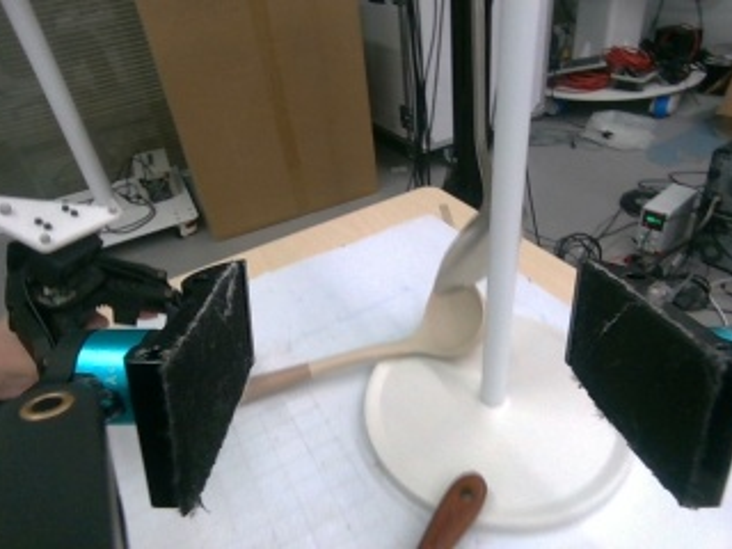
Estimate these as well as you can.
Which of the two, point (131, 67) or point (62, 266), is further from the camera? It would be point (131, 67).
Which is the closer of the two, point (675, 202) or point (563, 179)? Point (675, 202).
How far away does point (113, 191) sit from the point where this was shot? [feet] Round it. Point (113, 191) sits about 7 ft away.
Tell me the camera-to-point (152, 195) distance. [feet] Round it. I'd estimate 7 ft.
